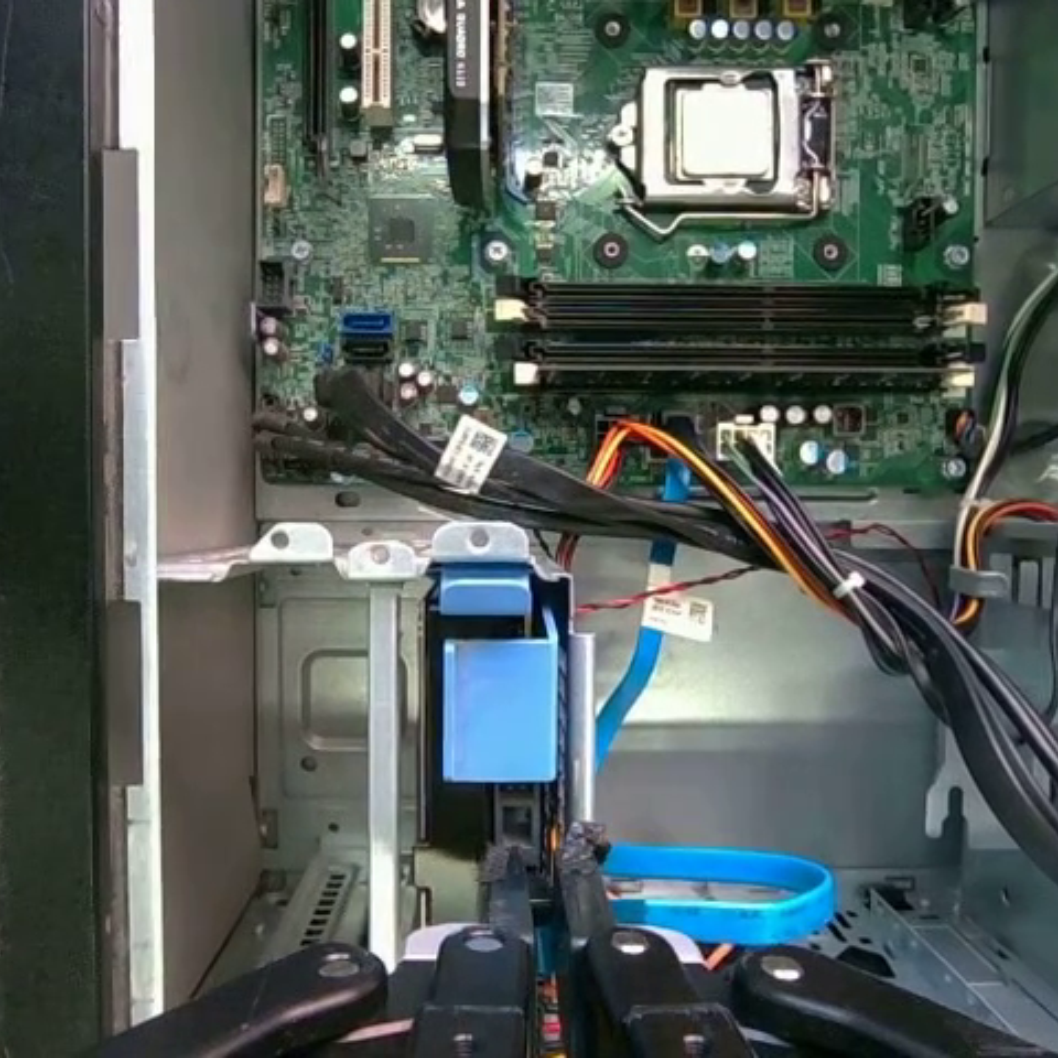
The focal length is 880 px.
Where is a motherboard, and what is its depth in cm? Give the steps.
Location: (565, 219)
Opposite edges: (258, 246), (970, 246)
Size in pixels = 970 - 258 = 712 px
True size ~ 24.2 cm
Depth = focal length * true size / size in pixels = 880 * 24.2 / 712 = 29.9 cm
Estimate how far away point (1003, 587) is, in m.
0.27
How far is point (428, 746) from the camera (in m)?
0.16
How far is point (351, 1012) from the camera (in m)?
0.10
